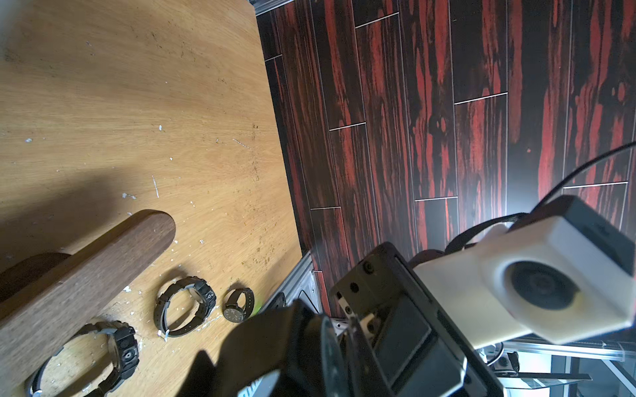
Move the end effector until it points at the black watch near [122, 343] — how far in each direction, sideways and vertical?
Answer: Jog 8.7 in left and 5.9 in down.
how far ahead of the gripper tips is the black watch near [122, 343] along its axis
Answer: Roughly 3.5 in ahead of the tips.
